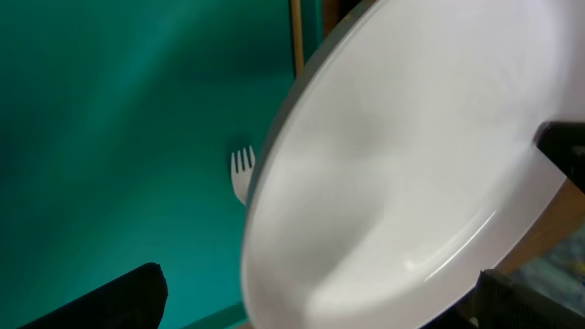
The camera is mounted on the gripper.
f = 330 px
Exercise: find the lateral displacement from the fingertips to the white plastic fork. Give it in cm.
left by 6.7 centimetres
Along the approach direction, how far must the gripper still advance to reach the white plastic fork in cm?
17.4 centimetres
